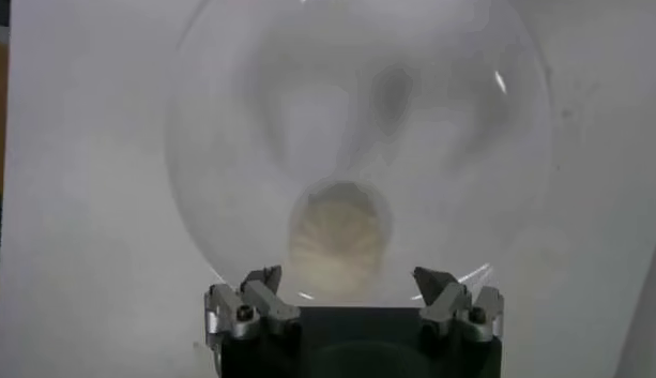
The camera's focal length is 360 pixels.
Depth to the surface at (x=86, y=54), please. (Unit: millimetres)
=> 305
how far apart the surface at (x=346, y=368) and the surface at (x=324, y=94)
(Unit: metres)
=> 0.239
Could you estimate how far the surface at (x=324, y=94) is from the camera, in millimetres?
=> 313
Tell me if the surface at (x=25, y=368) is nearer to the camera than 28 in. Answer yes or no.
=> yes
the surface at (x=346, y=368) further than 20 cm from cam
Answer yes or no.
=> no
